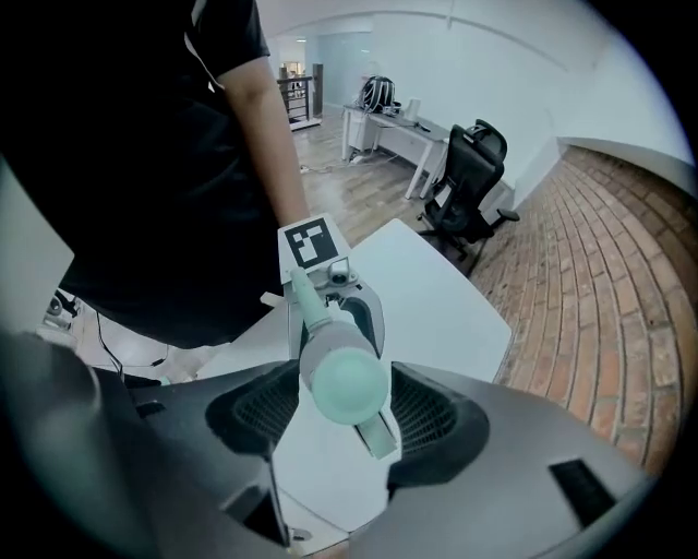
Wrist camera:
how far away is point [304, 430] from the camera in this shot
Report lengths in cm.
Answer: 29.2 centimetres
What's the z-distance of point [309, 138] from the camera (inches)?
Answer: 92.2 inches
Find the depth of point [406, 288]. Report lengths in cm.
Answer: 46.2 centimetres
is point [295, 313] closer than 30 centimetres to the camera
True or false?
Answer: true
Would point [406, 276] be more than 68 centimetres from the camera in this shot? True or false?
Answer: false
